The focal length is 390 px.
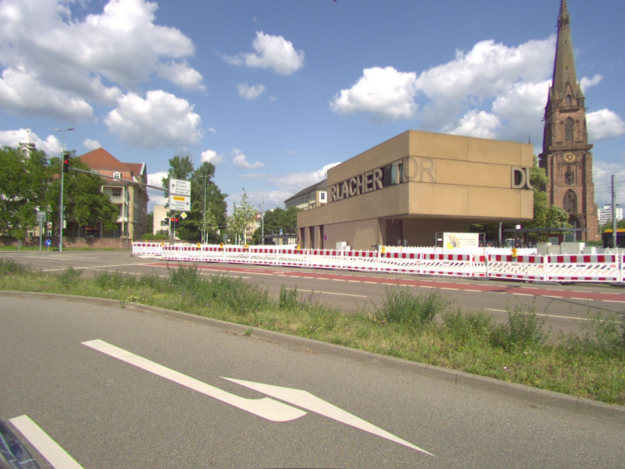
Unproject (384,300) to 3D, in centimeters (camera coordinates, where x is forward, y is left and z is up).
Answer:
(1023, -189, -167)

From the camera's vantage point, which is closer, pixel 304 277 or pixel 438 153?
pixel 304 277

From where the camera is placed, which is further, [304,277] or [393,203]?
[393,203]

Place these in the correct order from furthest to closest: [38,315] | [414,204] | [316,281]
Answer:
[414,204]
[316,281]
[38,315]

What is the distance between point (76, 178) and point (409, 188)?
240 feet

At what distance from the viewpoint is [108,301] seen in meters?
8.36

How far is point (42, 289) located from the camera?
10045 mm

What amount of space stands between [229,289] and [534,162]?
23.5m

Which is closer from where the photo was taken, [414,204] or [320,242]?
[414,204]

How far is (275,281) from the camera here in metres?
14.5

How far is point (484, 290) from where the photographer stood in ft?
39.7

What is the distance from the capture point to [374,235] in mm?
25868

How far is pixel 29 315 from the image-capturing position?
7.29 m

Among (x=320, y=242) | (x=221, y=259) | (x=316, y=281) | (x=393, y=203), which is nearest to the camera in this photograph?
(x=316, y=281)

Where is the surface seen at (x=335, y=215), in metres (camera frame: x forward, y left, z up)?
(32.11, -1.93, 1.50)

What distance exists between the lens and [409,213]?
22.0m

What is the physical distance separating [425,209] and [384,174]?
5.06m

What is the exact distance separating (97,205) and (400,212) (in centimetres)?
7222

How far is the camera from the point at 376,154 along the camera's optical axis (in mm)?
25644

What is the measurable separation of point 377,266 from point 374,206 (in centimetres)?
479

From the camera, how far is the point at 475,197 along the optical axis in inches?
926

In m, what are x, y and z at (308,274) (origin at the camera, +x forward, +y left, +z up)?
(17.18, 0.16, -1.73)

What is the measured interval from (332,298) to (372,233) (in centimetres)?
1601
